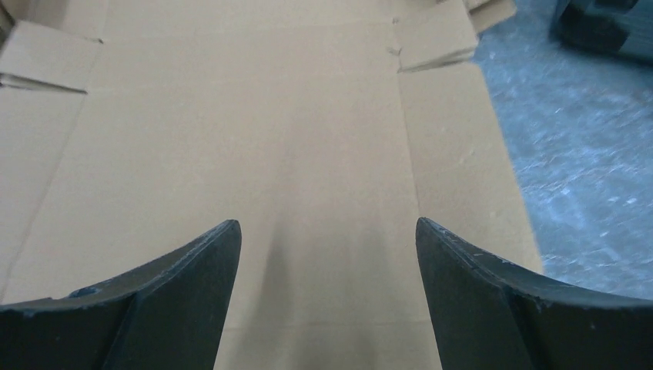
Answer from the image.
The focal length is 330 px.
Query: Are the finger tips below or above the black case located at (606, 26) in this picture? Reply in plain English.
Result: The finger tips appear below the black case located at (606, 26) in the picture.
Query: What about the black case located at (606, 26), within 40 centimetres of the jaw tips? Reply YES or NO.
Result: YES
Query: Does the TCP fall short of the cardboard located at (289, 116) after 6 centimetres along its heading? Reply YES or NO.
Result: YES
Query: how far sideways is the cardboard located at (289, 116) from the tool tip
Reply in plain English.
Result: The left/right displacement of the cardboard located at (289, 116) relative to the tool tip is 0.029 metres left.
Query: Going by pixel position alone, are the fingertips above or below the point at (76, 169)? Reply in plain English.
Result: In the shot, the fingertips are below the point at (76, 169).
